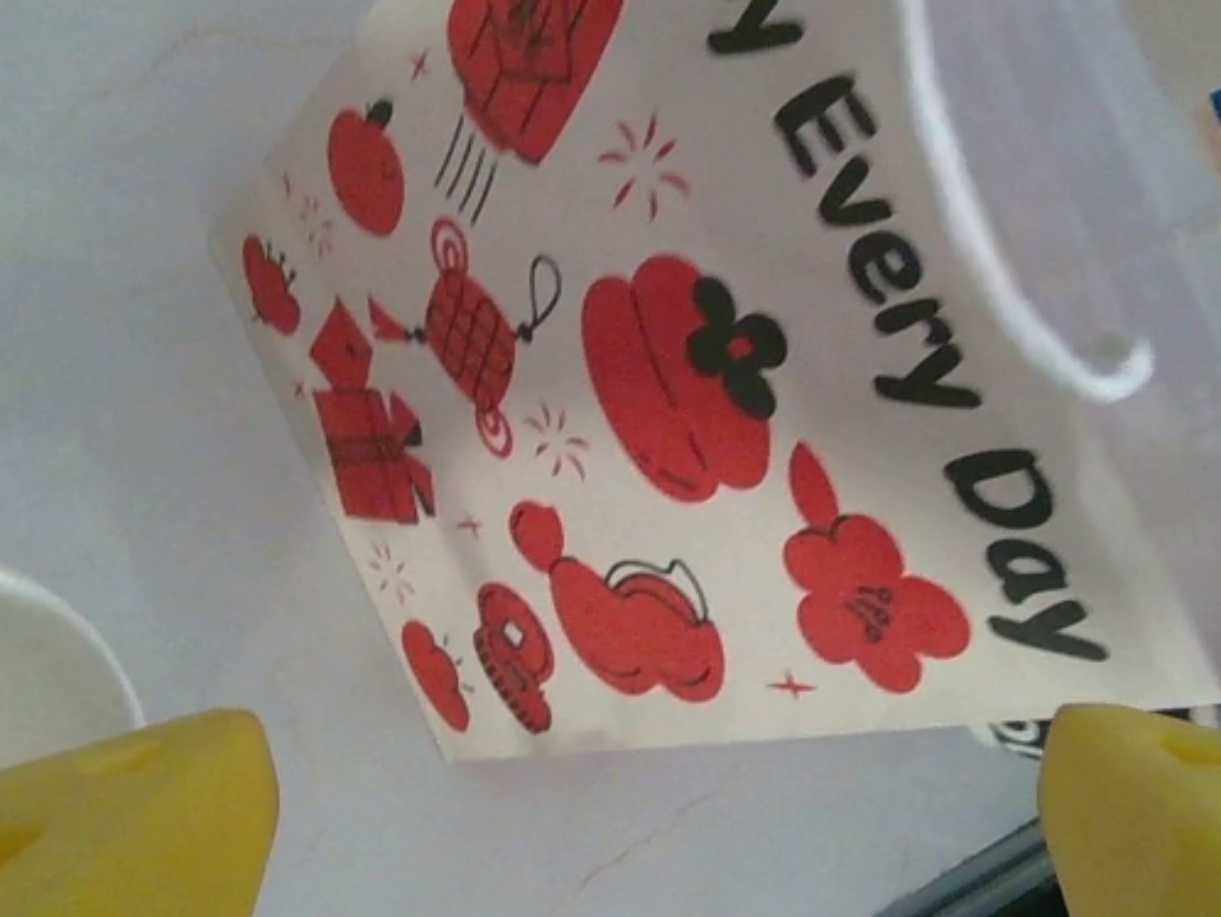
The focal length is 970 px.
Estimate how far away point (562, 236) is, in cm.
21.9
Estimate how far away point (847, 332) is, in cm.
17.7
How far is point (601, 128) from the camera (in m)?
0.20
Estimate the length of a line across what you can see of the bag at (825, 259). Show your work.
Physical size ≈ 30.0 cm
Edges: (238, 302), (1189, 234)
Apparent size = √((1189 − 238)² + (302 − 234)²) = 953 px
